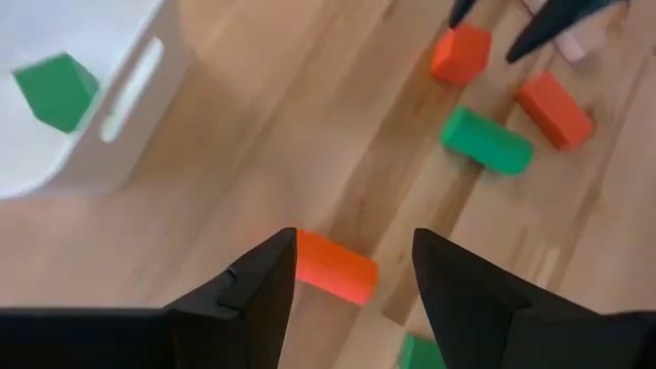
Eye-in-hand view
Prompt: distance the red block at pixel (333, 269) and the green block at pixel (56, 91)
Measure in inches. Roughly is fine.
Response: About 7 in

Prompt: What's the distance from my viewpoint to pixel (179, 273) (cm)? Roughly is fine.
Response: About 21 cm

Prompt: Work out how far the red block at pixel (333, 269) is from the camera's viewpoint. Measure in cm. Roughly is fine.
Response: About 21 cm

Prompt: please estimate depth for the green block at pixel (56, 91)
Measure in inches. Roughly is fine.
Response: About 7 in

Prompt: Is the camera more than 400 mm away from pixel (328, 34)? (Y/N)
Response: N

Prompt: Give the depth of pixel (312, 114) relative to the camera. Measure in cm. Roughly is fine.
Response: About 24 cm

